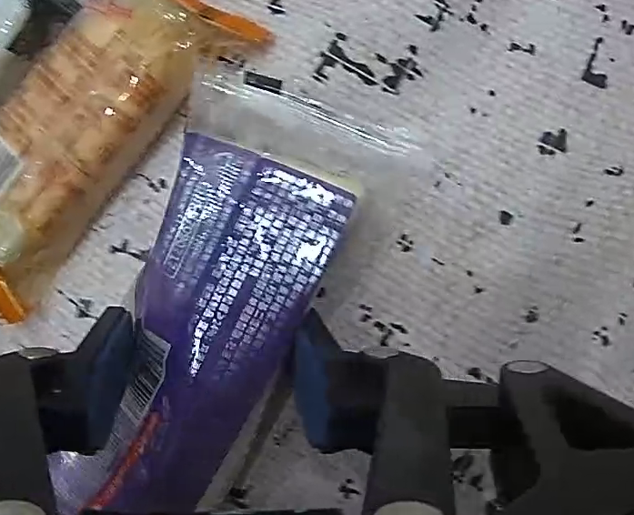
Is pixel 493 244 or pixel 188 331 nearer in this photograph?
pixel 188 331

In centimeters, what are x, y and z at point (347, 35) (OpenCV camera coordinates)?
(0.9, -5.7, 17.1)

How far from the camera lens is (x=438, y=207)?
0.16 m

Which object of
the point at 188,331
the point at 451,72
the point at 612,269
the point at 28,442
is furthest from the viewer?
the point at 451,72

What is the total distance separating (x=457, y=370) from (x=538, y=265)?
0.03 m

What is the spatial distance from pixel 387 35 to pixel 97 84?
0.247 ft

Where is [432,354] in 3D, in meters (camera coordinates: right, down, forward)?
(0.027, 0.023, 0.158)

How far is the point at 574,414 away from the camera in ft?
0.28

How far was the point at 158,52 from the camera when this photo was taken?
160mm

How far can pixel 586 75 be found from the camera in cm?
16.1

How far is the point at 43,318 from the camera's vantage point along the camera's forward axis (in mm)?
173

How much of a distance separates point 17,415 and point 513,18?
151 mm

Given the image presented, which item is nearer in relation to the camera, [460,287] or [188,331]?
[188,331]

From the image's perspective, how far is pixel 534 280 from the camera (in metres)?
0.15

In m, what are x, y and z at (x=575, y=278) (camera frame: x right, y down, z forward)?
(0.060, 0.006, 0.151)

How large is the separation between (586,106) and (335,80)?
6.5 centimetres

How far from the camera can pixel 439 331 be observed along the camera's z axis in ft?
0.52

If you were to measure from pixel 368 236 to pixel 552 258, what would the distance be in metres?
0.04

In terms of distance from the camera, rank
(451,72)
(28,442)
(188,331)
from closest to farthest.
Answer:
(28,442), (188,331), (451,72)

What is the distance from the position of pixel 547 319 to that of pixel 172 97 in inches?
4.16

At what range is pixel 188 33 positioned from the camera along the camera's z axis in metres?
0.16

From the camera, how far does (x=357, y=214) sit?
0.17 meters

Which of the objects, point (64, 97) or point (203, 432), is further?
point (64, 97)
